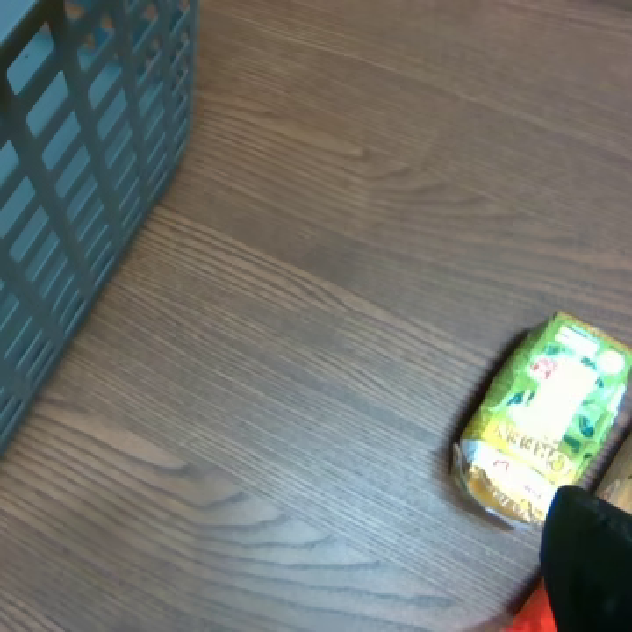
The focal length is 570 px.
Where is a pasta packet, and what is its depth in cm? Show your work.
Pixel: (531, 445)
Edge pixels: (490, 510), (597, 330)
Apparent size = sqrt((597 - 490)^2 + (510 - 330)^2) = 209 px
Physical size: about 13.6 cm
Depth = focal length * physical size / apparent size = 570 * 13.6 / 209 = 37.1 cm
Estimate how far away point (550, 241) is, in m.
0.435
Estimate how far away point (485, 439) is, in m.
0.347
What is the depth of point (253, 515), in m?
0.366
